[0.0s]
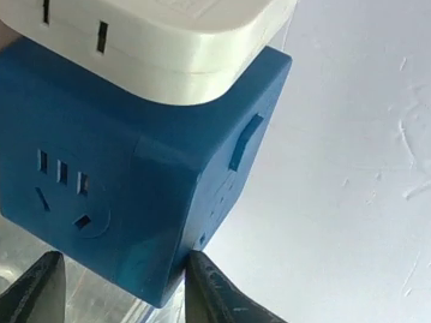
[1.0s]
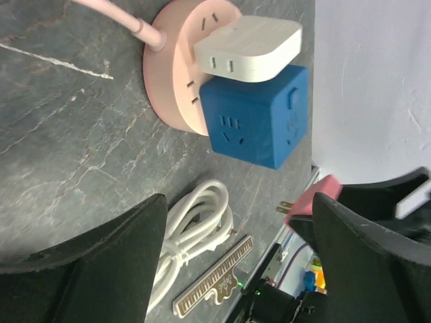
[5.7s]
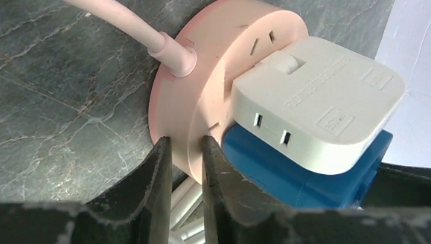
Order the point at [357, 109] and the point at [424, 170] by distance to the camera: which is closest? The point at [357, 109].
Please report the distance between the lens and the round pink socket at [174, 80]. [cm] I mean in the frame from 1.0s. Roughly 18.9 cm.
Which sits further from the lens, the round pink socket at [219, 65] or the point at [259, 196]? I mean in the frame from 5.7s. The round pink socket at [219, 65].
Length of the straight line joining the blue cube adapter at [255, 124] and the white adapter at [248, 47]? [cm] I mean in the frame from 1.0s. Roughly 4.9 cm.
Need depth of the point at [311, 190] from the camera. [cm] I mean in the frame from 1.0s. Roughly 30.2 cm.
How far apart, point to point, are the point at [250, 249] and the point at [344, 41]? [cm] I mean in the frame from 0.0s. Roughly 27.6 cm.
